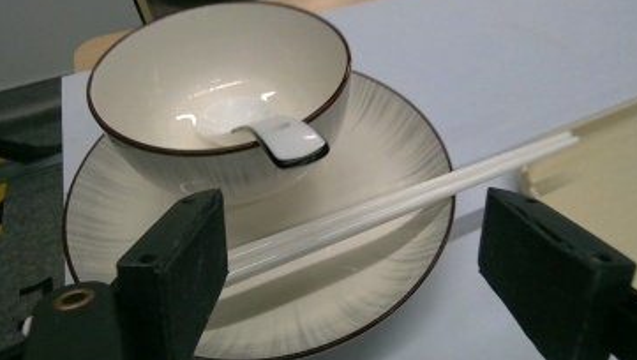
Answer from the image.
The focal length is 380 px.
the spot at pixel (556, 73) ↔ the spoon at (279, 138) distance = 0.25m
camera range to the spoon at (279, 138) = 0.12m
3D distance between the white chopsticks at (399, 195) and the plate at (382, 270) = 0.04m
the bowl at (214, 94) depth = 0.22m
